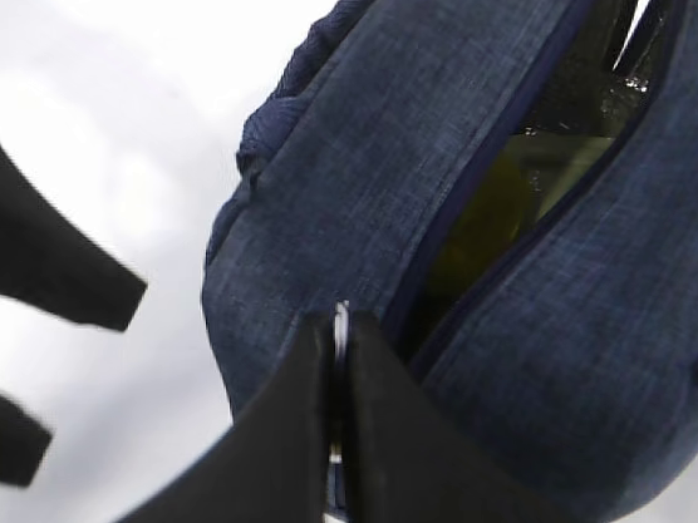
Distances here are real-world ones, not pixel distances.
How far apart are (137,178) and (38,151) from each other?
9.6cm

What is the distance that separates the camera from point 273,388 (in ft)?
0.30

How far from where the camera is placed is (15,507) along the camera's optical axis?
33.4cm

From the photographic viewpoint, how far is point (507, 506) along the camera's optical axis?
0.06 m

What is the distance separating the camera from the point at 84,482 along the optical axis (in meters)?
0.34

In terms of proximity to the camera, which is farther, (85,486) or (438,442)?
(85,486)

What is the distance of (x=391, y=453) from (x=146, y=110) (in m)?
0.46

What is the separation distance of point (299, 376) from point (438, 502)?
0.03 m

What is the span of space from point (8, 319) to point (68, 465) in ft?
0.37

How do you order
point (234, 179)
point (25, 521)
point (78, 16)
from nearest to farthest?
1. point (25, 521)
2. point (234, 179)
3. point (78, 16)

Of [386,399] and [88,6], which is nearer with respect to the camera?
[386,399]

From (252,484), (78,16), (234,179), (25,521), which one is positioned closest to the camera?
(252,484)

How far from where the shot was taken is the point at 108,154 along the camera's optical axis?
463 mm

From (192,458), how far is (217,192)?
0.587 feet

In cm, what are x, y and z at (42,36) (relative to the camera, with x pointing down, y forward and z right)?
(-20.8, 55.9, -28.3)

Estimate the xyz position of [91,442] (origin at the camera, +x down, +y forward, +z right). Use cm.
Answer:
(9.9, 34.6, -14.2)

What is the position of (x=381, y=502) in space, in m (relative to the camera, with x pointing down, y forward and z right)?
(0.024, 0.065, 0.003)

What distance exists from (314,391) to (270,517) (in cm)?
2.8

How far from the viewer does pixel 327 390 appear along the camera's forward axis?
0.10 meters

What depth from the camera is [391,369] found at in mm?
95

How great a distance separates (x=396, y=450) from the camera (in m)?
0.07

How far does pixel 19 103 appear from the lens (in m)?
0.51

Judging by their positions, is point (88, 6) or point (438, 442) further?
point (88, 6)
